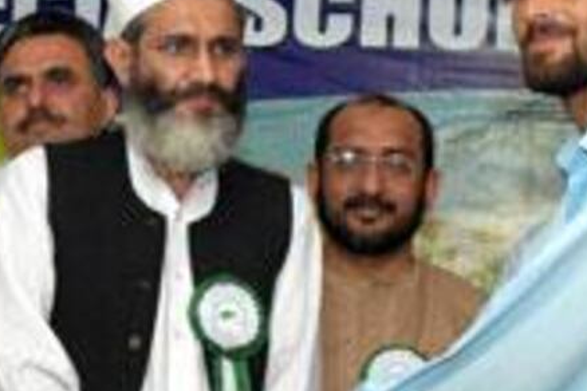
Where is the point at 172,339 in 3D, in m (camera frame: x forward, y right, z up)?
(2.97, -0.21, -0.25)

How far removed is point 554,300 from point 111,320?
0.98m

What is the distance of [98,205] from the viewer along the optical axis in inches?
121

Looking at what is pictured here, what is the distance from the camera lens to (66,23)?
416 centimetres

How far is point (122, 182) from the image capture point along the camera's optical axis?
10.2 feet

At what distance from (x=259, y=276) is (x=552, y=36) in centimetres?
83

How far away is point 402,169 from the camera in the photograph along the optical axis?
3905 mm

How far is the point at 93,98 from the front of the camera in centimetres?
407

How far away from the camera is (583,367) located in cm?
222

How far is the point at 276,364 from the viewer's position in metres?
3.00

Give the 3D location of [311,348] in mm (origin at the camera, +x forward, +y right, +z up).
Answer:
(3038, 32, -267)

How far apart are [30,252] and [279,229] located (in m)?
0.46

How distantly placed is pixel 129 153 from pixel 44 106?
88 cm

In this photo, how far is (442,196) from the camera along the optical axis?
474cm

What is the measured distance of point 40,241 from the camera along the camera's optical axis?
299 centimetres

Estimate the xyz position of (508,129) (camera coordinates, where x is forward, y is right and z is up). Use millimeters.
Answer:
(4764, 581, 179)

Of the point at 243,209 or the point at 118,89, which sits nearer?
the point at 243,209

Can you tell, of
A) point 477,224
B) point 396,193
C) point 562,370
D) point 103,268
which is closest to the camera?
point 562,370

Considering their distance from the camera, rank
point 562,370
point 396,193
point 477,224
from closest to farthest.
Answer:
point 562,370 < point 396,193 < point 477,224

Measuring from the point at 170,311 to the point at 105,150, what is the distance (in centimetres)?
35

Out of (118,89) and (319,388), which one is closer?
(319,388)

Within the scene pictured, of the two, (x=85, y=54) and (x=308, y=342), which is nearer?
(x=308, y=342)

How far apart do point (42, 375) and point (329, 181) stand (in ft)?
3.95
